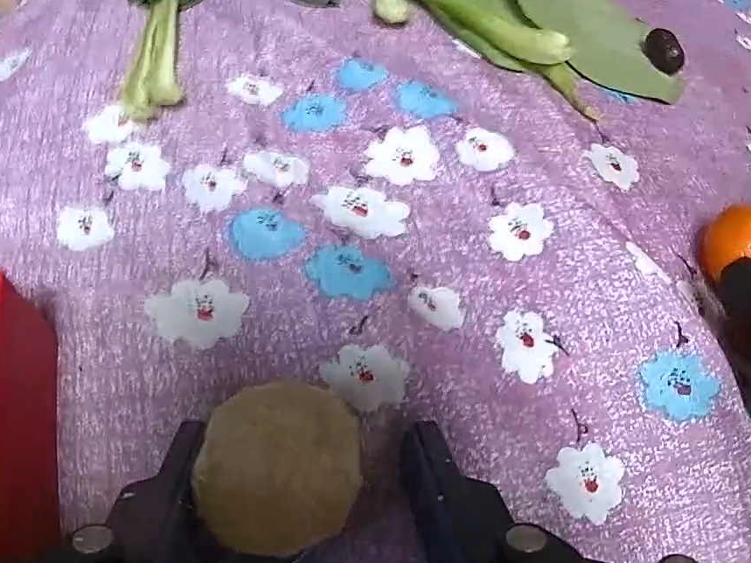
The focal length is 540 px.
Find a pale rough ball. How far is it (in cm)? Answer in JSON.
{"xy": [275, 481], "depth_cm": 9.2}
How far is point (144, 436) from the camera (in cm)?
12.6
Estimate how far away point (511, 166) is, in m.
0.169
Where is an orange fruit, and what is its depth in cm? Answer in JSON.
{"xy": [741, 232], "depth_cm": 13.2}
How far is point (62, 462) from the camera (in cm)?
12.2
